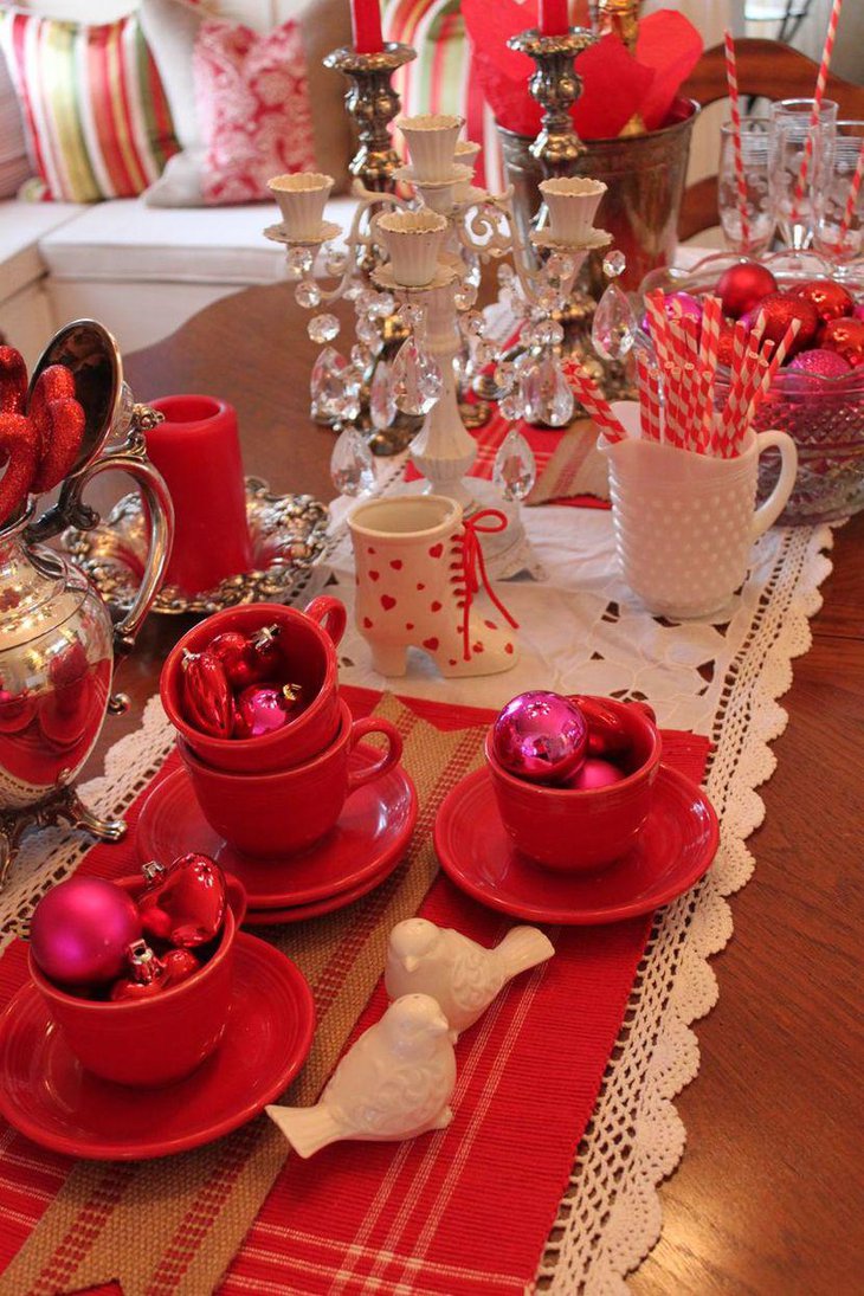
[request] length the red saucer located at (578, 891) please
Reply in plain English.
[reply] That's around 0.16m.
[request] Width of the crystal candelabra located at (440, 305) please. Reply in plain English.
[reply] Probably around 0.27m.
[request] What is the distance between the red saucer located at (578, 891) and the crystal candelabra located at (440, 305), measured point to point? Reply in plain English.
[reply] 0.46m or so.
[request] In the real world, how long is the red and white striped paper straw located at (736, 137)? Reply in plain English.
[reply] Around 0.18m long.
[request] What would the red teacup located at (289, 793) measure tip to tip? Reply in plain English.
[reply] Roughly 0.12m.
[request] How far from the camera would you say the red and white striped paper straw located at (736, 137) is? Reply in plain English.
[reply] Roughly 1.72m.
